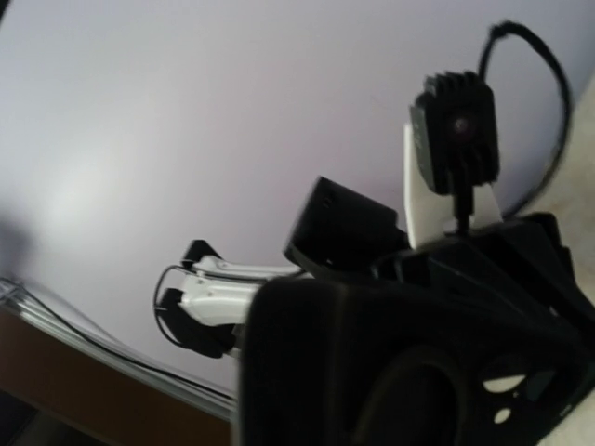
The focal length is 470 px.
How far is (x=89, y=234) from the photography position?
0.78 m

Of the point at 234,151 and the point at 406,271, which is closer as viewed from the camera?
the point at 406,271

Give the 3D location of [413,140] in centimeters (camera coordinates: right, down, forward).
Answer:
(5.8, -4.0, 22.4)

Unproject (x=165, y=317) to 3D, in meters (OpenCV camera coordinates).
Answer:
(-0.134, 0.099, 0.484)

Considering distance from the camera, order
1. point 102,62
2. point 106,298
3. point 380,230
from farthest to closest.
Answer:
point 106,298
point 102,62
point 380,230

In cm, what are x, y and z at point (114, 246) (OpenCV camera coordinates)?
(-30.8, 4.0, 79.0)

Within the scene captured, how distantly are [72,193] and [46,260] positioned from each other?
0.449 feet

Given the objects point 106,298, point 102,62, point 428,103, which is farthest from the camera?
point 106,298

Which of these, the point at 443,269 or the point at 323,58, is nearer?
the point at 443,269

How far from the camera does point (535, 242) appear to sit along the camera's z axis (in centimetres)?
19.8

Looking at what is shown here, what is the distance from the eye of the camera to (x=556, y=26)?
72.1 centimetres

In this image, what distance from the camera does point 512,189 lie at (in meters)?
0.78

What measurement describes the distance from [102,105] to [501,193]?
689 mm

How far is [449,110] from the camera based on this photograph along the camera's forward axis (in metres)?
0.20

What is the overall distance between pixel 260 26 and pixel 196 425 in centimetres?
132.3

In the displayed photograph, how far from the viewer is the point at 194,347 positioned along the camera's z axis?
20.96 inches

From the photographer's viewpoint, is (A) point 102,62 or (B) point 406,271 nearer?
(B) point 406,271

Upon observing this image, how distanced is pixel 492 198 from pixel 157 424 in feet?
5.20

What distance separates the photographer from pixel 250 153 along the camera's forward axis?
2.502 ft

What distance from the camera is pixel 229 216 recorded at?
784 millimetres

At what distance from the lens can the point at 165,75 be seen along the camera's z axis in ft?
2.40

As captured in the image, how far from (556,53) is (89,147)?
811mm

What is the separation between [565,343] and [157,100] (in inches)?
27.96
